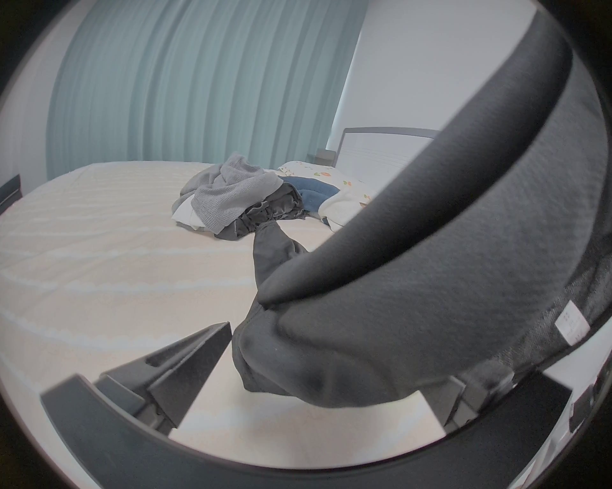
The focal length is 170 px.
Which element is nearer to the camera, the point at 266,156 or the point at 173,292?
the point at 173,292

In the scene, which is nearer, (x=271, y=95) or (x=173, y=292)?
(x=173, y=292)

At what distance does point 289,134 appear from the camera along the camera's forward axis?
1.343 meters

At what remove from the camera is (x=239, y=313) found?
0.566 ft

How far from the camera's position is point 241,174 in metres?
0.304

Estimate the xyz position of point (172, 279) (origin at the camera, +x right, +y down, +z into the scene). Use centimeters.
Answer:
(-17.4, 4.7, 17.8)

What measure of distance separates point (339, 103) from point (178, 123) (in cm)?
143.7

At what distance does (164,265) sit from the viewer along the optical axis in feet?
0.630

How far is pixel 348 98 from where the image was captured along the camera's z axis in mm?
1118

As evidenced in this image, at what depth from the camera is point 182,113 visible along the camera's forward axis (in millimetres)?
924

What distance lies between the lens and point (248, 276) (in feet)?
0.740

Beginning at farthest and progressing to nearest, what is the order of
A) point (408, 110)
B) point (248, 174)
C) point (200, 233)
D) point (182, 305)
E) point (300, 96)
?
1. point (300, 96)
2. point (408, 110)
3. point (248, 174)
4. point (200, 233)
5. point (182, 305)

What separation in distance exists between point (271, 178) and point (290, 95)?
139.0cm

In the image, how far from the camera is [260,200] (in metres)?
0.345

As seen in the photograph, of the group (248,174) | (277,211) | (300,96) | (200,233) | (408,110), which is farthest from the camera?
(300,96)

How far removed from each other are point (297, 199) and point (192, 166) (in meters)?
0.804

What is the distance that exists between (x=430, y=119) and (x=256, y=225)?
868 millimetres

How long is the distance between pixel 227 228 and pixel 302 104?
1.543 metres

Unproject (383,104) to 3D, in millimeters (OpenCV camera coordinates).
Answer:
(487, -861, 772)

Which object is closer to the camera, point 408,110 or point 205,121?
point 408,110

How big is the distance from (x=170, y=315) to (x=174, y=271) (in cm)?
7.3

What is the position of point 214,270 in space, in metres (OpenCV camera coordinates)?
(-0.128, 0.038, 0.216)

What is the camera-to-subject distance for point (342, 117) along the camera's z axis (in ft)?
3.991
